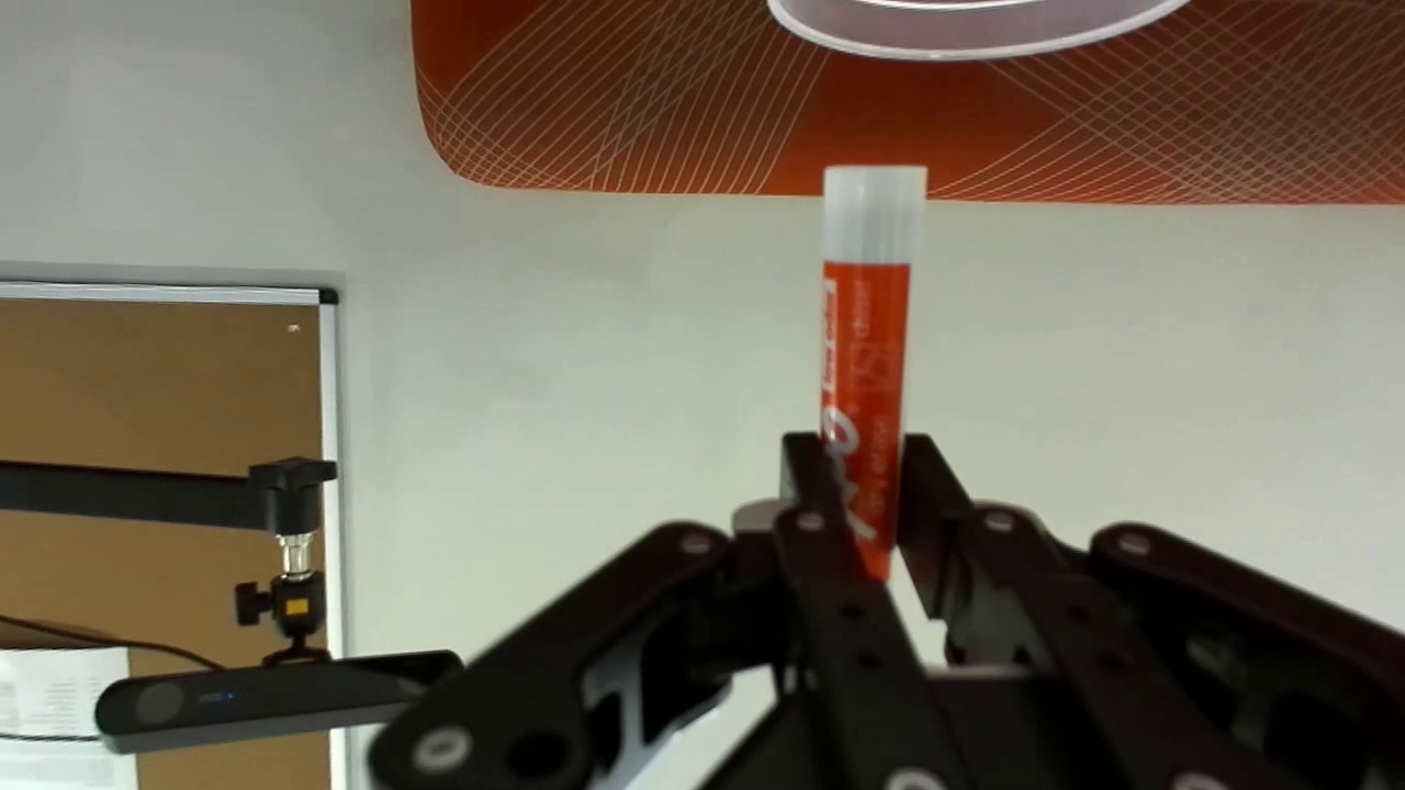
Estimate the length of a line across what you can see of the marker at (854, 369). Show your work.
Real span: about 1.5 cm
Opposite edges: (823, 368), (904, 373)
Apparent span = sqrt((904 - 823)^2 + (373 - 368)^2) = 81 px
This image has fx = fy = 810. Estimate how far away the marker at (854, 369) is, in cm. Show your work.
Distance = focal length * real span / apparent span = 810 * 1.5 / 81 = 15.0 cm
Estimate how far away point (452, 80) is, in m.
0.86
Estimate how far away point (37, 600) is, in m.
1.11
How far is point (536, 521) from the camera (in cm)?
110.2
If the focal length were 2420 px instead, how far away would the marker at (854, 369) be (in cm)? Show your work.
Distance = focal length * real span / apparent span = 2420 * 1.5 / 81 = 44.8 cm
